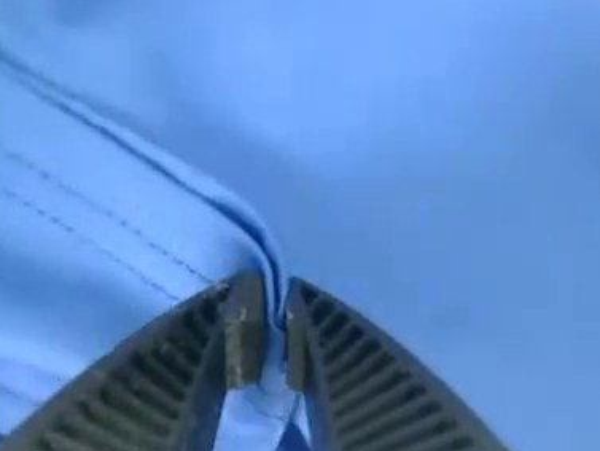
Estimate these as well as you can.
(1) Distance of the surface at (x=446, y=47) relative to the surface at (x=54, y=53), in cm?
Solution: It comes to 7.0 cm.
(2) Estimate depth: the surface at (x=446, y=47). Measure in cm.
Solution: 13.1 cm, roughly.
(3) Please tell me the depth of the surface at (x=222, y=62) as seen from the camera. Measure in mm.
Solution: It's roughly 129 mm from the lens.
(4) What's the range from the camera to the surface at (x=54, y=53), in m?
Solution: Somewhere near 0.125 m.
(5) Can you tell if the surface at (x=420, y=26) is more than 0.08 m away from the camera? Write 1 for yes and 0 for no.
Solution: 1
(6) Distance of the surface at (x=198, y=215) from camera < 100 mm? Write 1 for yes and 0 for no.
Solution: 0
